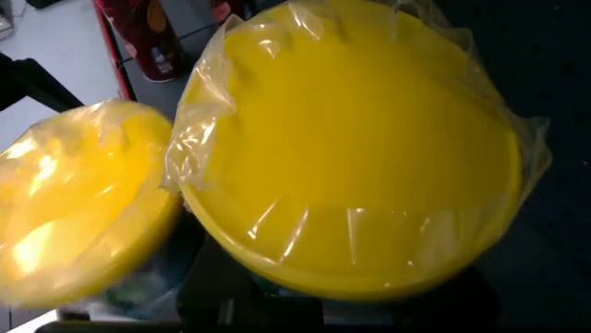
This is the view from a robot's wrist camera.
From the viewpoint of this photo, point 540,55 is 20.9 cm away.
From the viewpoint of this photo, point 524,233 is 26.9 cm away.
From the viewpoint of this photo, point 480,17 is 23.6 cm away.
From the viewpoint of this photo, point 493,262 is 26.0 cm away.
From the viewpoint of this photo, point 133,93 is 40.9 cm away.
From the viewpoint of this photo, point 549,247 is 26.2 cm away.
